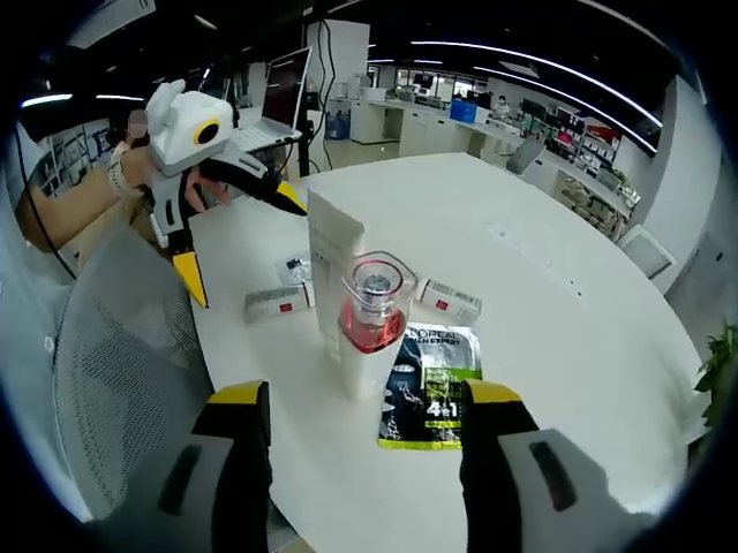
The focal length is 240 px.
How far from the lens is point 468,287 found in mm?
360

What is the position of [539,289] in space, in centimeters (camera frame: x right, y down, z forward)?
(31.8, 2.5, 36.6)

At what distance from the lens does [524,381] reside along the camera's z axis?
244 mm

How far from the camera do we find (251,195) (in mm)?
239

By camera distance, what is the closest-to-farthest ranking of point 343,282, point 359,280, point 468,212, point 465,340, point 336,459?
point 359,280 < point 343,282 < point 336,459 < point 465,340 < point 468,212

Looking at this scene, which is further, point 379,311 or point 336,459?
point 336,459

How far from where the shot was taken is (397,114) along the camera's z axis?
10.201ft

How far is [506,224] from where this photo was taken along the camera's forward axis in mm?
523

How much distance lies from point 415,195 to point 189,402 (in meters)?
0.622

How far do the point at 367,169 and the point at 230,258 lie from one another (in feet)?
1.620

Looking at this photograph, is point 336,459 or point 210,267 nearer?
point 336,459

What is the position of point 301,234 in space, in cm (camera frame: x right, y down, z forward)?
(-11.9, -7.7, 43.4)

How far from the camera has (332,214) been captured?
144mm

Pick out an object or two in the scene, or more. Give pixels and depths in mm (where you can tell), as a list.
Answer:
- mesh chair (111, 357)
- laptop (278, 97): 545 mm

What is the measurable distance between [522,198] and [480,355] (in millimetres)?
663

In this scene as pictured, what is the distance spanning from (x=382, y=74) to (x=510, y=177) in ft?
16.869

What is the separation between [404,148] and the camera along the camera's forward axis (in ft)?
9.323

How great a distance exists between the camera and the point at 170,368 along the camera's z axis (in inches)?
9.05
